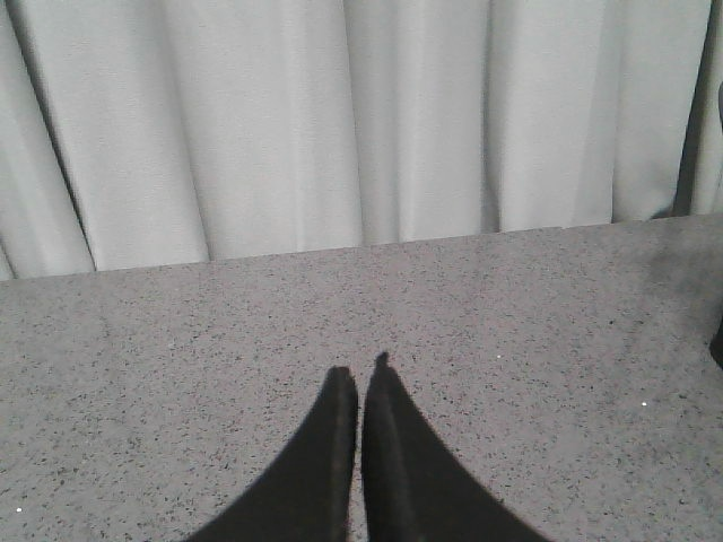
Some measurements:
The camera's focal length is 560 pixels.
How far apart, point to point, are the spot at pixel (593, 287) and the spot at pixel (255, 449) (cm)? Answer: ~32.9 cm.
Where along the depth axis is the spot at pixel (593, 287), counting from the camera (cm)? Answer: ~50.5 cm.
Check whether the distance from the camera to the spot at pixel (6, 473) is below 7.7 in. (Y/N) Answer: N.
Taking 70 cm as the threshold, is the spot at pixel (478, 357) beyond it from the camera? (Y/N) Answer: N.
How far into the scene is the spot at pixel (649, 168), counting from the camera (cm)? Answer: ~64.4 cm.
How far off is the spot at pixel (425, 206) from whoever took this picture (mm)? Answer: ~571 mm.
